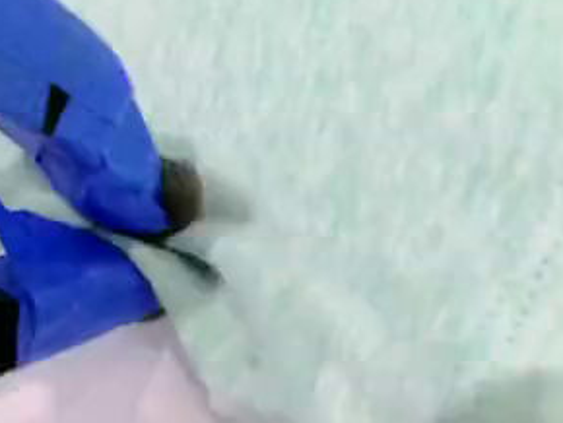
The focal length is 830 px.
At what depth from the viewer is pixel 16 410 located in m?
0.139

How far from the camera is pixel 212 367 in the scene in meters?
0.113

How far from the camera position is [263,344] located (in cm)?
11.1

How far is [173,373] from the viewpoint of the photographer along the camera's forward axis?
0.127m

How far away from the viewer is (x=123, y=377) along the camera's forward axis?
13.1 centimetres

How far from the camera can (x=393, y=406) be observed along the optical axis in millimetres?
103

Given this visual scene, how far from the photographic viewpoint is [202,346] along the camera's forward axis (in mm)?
114

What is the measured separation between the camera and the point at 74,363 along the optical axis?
13.6cm
